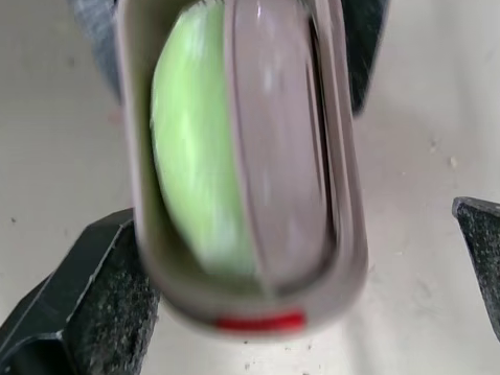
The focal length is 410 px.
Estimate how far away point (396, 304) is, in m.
0.144
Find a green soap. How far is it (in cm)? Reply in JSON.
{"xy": [192, 141], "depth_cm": 6.4}
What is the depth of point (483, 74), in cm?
15.4
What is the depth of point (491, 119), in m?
0.153
